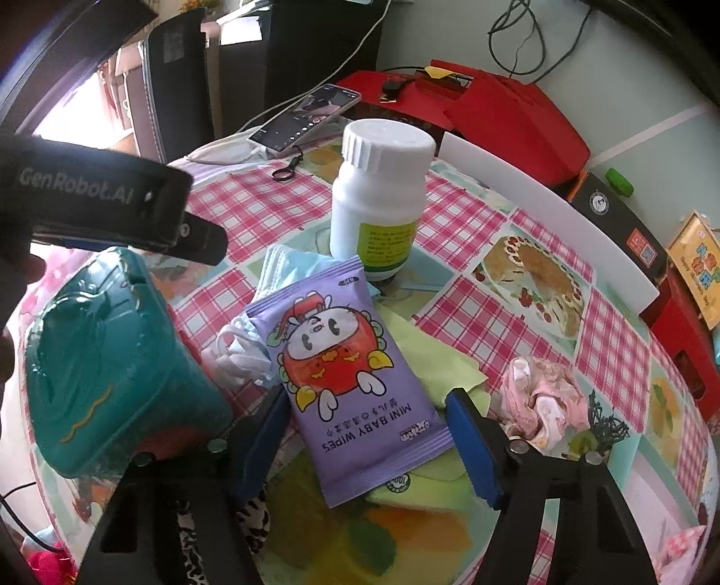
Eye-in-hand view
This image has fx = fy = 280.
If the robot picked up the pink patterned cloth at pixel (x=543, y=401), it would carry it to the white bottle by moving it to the left in the frame.
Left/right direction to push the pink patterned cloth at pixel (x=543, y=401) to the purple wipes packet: left.
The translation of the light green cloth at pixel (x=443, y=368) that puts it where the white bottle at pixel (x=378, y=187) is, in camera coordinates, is 1.4 inches to the left, 3.8 inches up and 0.2 inches back.
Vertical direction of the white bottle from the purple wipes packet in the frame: up
